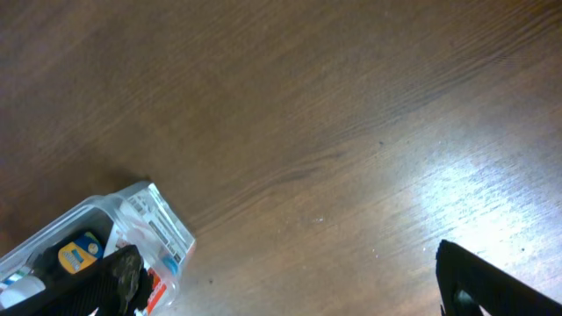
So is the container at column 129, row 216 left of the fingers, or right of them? Left.
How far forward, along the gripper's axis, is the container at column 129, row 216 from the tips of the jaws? Roughly 0.154 m.
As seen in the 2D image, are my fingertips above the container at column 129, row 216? No.
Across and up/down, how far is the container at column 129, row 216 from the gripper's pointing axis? Left 0.146 m and down 0.096 m.
